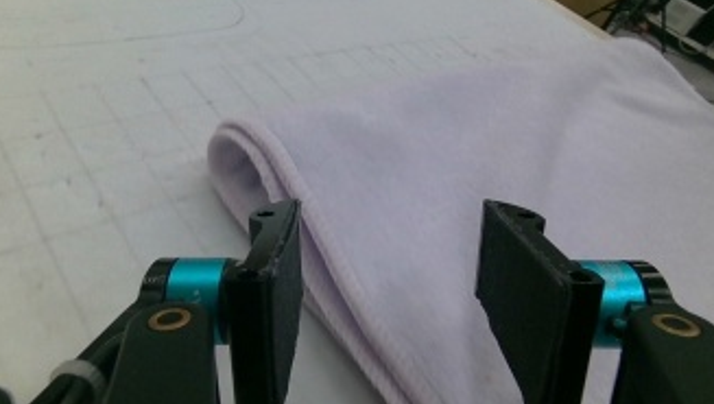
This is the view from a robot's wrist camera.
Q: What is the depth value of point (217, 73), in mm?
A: 226
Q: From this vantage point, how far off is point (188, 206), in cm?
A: 16.4
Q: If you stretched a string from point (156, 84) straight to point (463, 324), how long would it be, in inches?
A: 6.4
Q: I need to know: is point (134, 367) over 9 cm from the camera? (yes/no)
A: No.
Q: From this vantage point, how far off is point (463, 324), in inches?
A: 6.2
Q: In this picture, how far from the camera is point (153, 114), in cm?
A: 19.2
